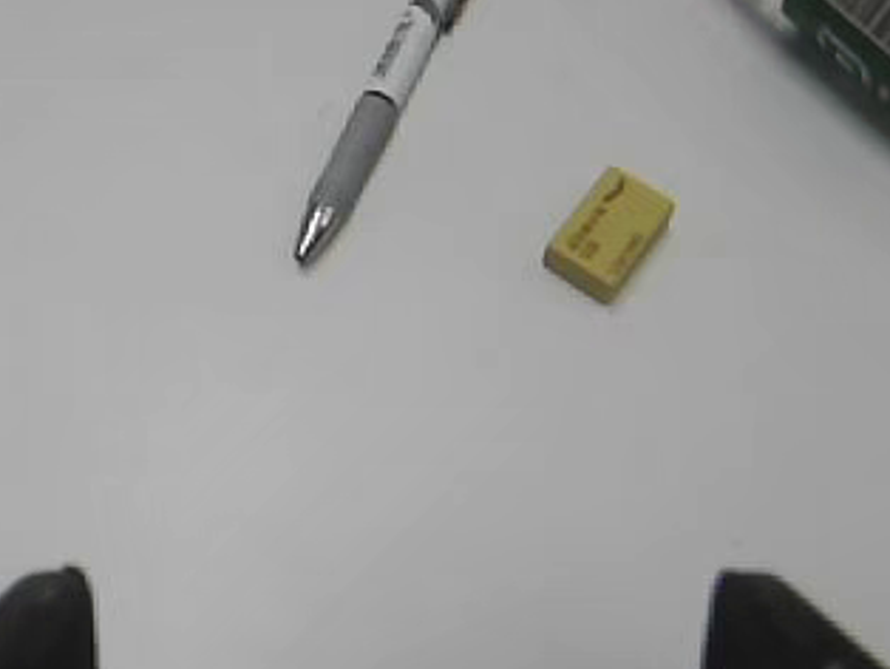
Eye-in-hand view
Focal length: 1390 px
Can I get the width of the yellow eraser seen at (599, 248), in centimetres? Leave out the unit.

2.2

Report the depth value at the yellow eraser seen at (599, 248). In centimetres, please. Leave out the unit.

36.8

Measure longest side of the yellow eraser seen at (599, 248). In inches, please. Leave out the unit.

1.3

